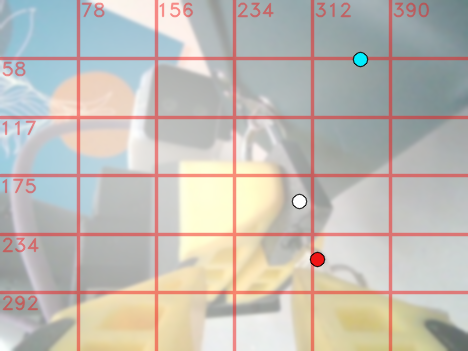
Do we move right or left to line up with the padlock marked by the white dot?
right
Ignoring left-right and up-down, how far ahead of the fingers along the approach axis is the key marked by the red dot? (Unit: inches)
~1.1 inches
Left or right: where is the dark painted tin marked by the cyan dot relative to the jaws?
right
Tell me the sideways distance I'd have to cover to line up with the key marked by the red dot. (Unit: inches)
1.0 inches right
